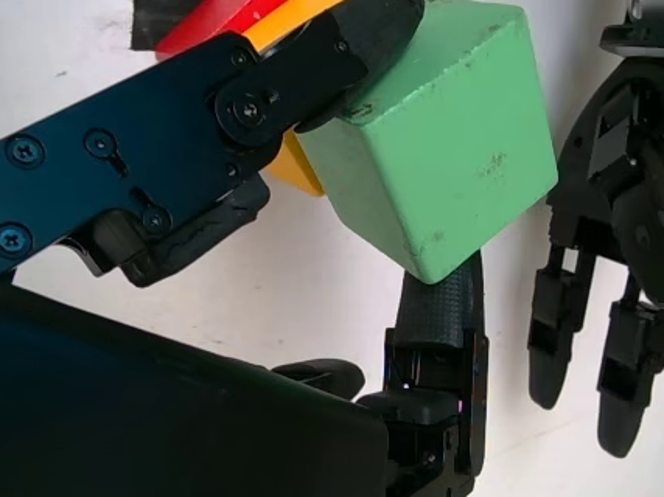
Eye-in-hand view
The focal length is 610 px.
1. What depth would a depth sensor at the camera report for the spot at x=195, y=272?
0.278 m
2. What depth would a depth sensor at the camera report for the spot at x=207, y=275?
0.282 m
3. What depth would a depth sensor at the camera report for the spot at x=157, y=171?
0.083 m
4. What depth would a depth sensor at the camera report for the spot at x=290, y=235?
0.295 m
5. What depth would a depth sensor at the camera report for the spot at x=42, y=201?
0.073 m
6. What depth would a depth sensor at the camera report for the spot at x=249, y=476?
0.071 m
